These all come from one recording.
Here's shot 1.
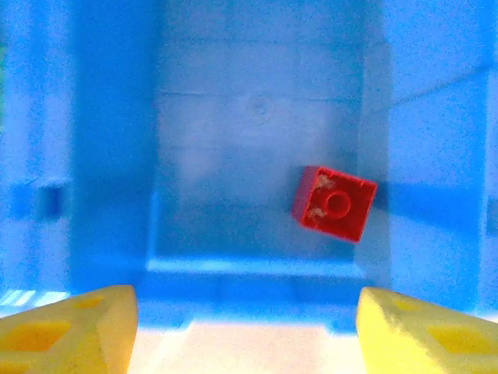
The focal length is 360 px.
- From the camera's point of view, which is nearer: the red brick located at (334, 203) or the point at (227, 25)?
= red brick located at (334, 203)
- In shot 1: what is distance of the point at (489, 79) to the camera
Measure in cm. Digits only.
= 11.4
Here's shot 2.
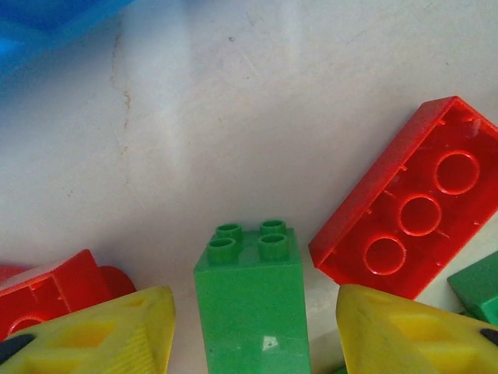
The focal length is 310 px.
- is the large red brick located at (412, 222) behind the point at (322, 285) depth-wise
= No.
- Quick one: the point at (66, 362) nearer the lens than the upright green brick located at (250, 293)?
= Yes.
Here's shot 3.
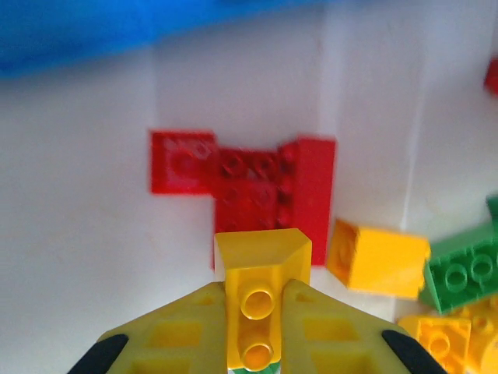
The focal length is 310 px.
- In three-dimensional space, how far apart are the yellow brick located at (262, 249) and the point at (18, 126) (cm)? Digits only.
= 15.0
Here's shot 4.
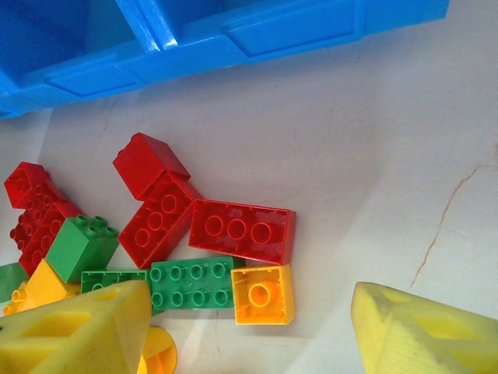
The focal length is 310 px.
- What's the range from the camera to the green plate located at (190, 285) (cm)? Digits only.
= 19.6
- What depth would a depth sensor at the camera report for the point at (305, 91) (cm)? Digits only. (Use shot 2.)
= 10.7
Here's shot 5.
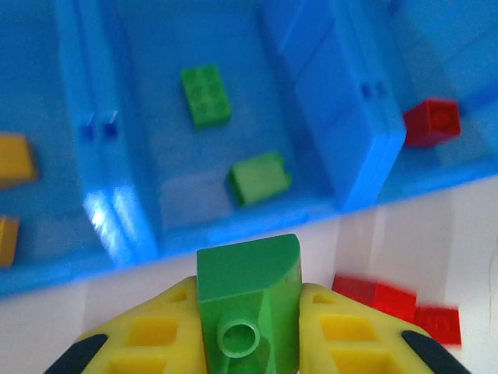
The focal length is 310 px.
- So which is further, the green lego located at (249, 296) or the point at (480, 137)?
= point at (480, 137)
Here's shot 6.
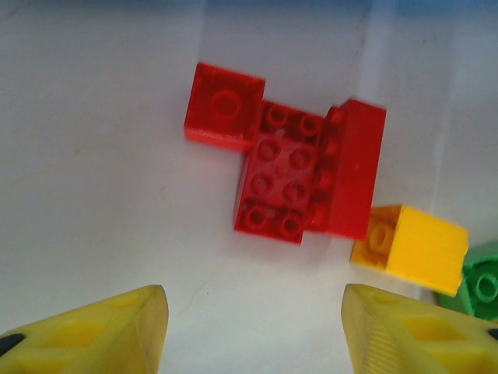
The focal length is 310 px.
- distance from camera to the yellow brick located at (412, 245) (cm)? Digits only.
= 13.8
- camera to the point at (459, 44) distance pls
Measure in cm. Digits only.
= 19.7
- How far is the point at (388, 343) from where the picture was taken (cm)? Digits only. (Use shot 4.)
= 7.2
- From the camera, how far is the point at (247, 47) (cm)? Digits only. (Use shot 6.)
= 16.6
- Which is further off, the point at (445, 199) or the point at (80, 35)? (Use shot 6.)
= point at (445, 199)
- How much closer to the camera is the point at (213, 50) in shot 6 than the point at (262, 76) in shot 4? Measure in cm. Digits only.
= 5.7
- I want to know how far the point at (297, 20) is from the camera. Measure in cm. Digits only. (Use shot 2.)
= 10.3
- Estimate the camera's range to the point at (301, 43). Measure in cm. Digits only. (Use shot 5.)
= 22.7
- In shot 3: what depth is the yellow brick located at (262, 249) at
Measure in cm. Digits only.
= 9.6
